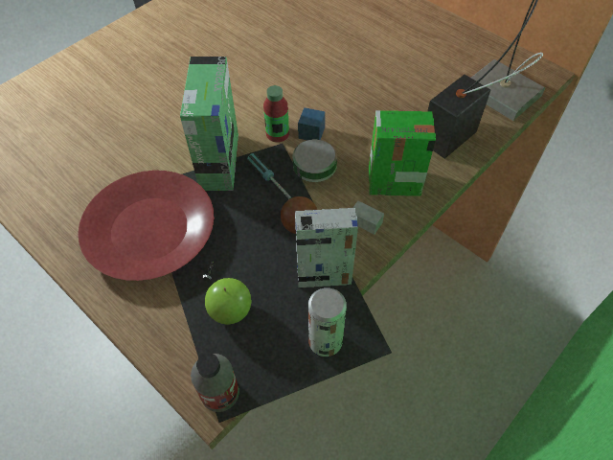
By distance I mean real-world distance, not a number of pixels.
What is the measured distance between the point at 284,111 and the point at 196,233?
0.29 m

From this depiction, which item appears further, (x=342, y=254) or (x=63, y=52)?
(x=63, y=52)

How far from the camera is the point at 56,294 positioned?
1847mm

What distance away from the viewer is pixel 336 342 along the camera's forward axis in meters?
0.84

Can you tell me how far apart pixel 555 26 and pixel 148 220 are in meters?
0.94

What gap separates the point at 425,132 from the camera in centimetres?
93.9

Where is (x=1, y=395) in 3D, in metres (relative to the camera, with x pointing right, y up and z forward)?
(-0.898, -0.486, 1.661)

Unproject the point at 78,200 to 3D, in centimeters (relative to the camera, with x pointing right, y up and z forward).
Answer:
(-42.9, 5.5, 105.9)

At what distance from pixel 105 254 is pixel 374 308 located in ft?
3.38

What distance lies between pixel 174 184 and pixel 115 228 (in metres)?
0.13

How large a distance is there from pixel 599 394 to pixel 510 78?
726mm

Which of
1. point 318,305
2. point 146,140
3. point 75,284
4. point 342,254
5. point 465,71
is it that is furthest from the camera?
point 465,71

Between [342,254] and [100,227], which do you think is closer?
[342,254]

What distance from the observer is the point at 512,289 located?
1842 millimetres

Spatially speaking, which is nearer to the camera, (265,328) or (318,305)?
(318,305)

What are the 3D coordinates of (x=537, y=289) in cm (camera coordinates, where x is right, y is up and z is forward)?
(75.5, -19.5, 184.1)

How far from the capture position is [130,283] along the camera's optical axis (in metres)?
0.96

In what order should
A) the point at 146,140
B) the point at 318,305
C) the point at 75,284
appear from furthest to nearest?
1. the point at 146,140
2. the point at 75,284
3. the point at 318,305

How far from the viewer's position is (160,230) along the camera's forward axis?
1012 mm

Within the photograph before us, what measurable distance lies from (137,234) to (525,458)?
74.8 cm

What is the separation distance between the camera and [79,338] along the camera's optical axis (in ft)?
5.77

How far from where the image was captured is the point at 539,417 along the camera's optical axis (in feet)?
3.59

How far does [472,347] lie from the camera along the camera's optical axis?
1732mm
